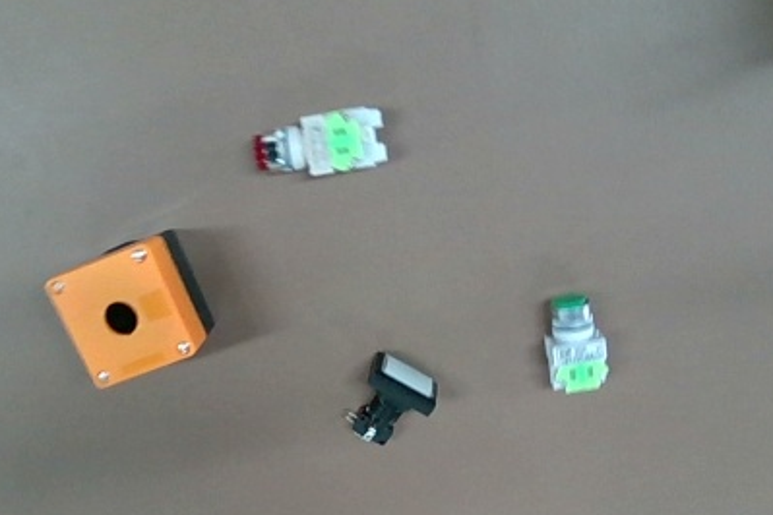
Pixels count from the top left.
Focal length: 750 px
Operator: How wide is the orange box near (134, 310) from the gripper's point of view? Answer in a sentence.
Robot: That'd be about 8.6 centimetres.
